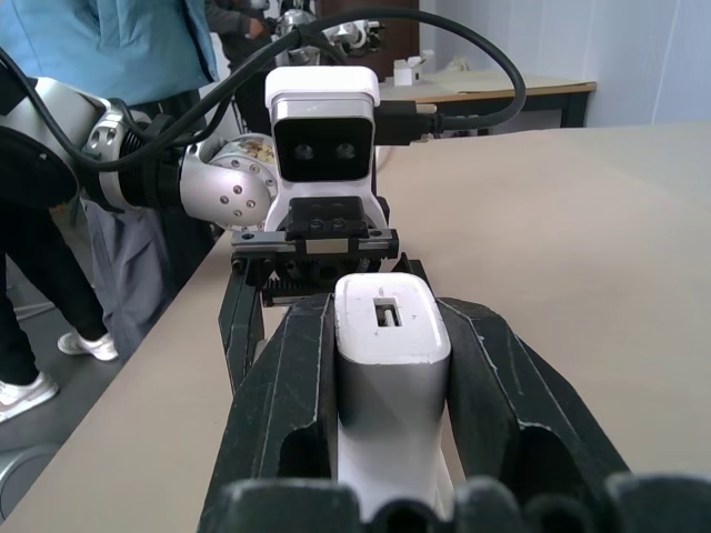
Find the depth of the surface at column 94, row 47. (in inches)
34.5 in
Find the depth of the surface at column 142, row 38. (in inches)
35.7 in
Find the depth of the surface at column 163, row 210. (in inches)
12.2 in
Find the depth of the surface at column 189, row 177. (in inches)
11.2 in
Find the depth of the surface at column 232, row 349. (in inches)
6.2 in
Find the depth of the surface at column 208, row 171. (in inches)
11.2 in
